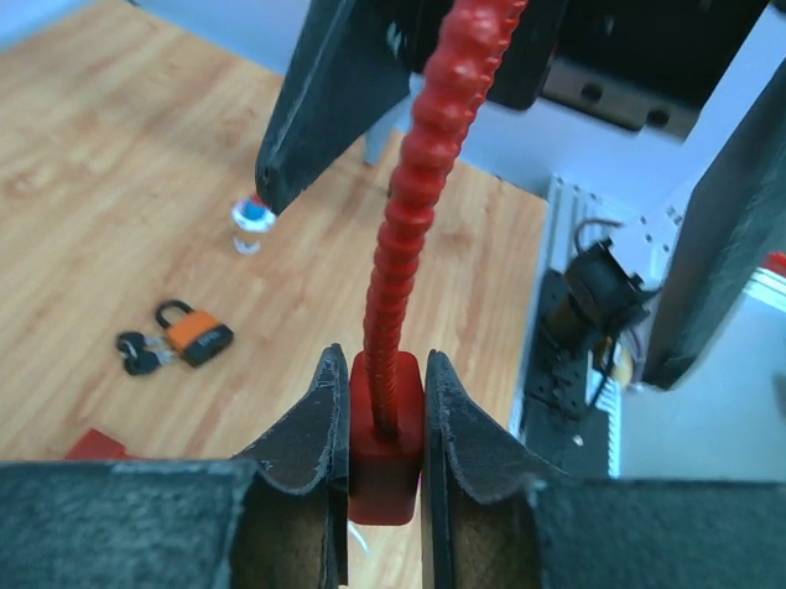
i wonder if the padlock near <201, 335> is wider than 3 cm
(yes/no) Yes
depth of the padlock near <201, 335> Judging by eye, the padlock near <201, 335> is 47.6 cm from the camera.
